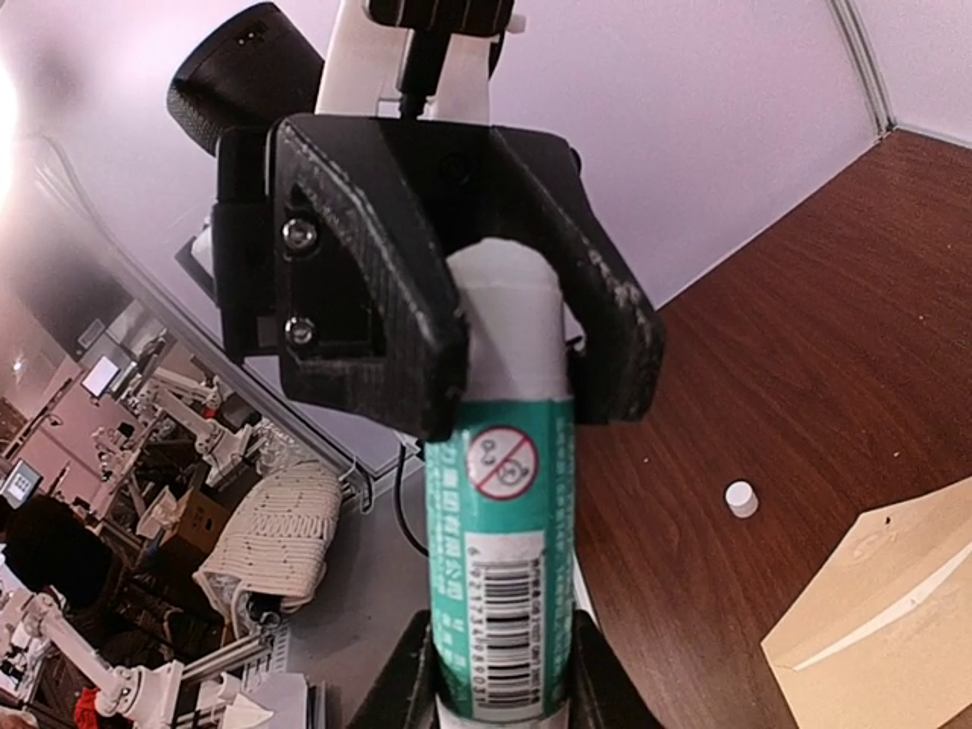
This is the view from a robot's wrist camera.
Lateral avoidance of the envelope near <869, 652>: which direction should the gripper move?

left

The envelope near <869, 652> is fixed in place; which horizontal direction should the white-and-teal glue stick tube near <501, 479> be shifted to reach it?

right

The white-and-teal glue stick tube near <501, 479> doesn't move, so does the envelope near <869, 652> have to travel farther from the camera or closer to the camera to get to it?

closer

Take the white-and-teal glue stick tube near <501, 479> as the reference point: in the frame, is the envelope near <869, 652> up or down from it?

down

